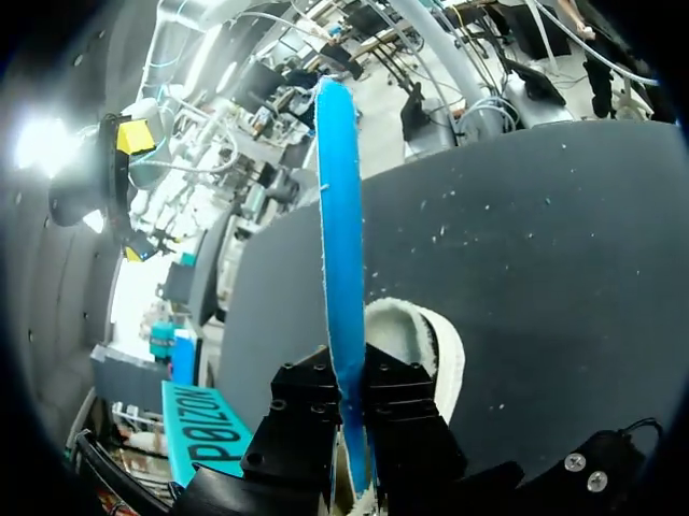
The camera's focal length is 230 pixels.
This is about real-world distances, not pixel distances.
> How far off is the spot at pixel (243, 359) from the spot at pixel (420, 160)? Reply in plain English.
Roughly 44.2 cm.
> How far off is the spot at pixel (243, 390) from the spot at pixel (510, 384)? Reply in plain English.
Roughly 42.6 cm.
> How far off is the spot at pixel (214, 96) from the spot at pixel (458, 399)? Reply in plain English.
Roughly 681.4 cm.
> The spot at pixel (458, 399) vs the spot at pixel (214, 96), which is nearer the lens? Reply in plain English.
The spot at pixel (458, 399) sits closer.
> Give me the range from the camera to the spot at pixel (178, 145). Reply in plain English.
Depth: 89.2 cm.
